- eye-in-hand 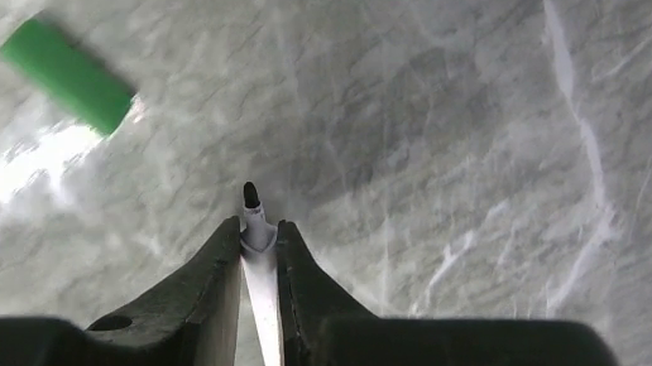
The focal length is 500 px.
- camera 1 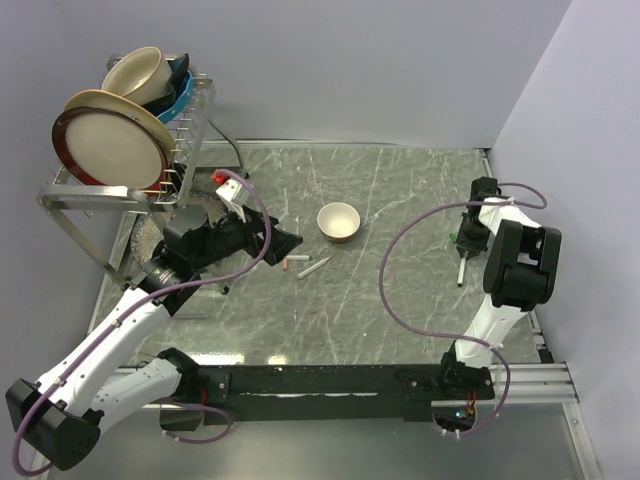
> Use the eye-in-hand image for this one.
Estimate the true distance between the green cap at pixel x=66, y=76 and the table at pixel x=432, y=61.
That's roughly 9.2 cm.
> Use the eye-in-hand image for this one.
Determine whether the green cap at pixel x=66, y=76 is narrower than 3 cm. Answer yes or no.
yes
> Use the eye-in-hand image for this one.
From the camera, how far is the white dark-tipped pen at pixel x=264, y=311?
16.3 cm from the camera.
